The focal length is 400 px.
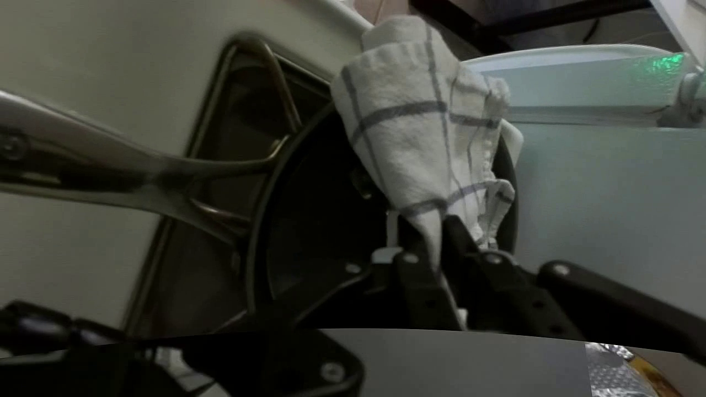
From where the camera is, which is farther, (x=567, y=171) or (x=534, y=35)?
(x=534, y=35)

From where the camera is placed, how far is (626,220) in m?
0.354

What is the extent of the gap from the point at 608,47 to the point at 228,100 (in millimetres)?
400

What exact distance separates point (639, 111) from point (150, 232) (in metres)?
0.410

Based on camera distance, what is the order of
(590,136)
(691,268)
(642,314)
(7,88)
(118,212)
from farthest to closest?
(590,136) > (691,268) > (118,212) > (7,88) > (642,314)

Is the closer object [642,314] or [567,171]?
[642,314]

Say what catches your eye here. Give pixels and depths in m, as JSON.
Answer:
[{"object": "pan", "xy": [315, 215], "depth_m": 0.237}]

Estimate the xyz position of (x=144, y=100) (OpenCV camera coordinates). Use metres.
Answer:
(-0.118, -0.056, 0.227)

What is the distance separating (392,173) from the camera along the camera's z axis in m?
0.157

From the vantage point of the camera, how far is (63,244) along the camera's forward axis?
21.8 centimetres

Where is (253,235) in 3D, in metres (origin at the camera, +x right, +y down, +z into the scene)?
(-0.048, 0.017, 0.189)

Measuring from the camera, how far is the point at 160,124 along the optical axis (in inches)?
9.20

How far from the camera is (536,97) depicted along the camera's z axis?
0.450 meters

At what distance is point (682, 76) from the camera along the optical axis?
34.3cm

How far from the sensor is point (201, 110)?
244 millimetres

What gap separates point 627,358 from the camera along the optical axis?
103 millimetres

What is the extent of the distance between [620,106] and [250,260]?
0.367 meters

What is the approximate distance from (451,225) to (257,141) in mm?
163
